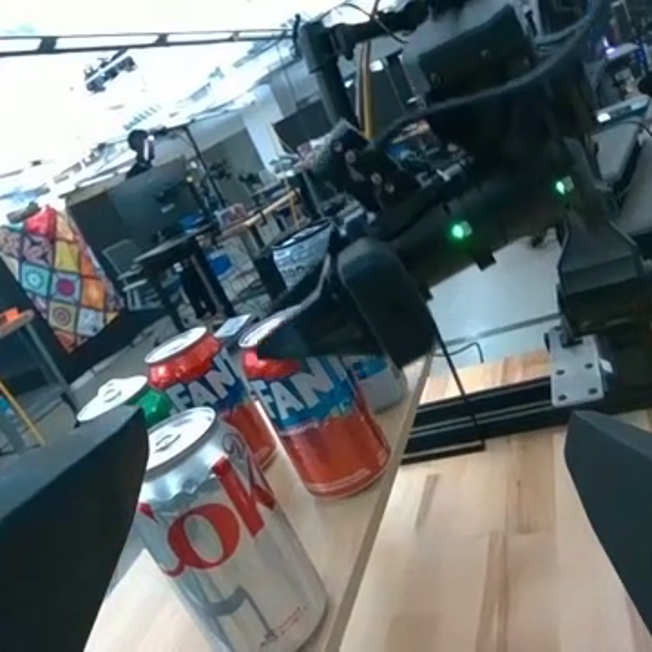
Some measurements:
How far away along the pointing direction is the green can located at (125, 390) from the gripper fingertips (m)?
0.262
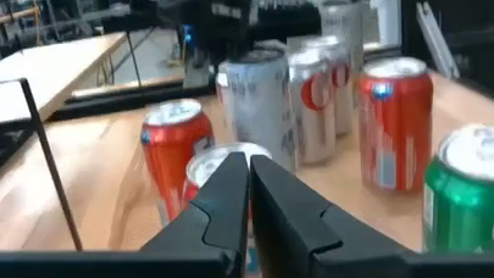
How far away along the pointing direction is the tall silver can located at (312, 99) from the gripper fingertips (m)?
0.310
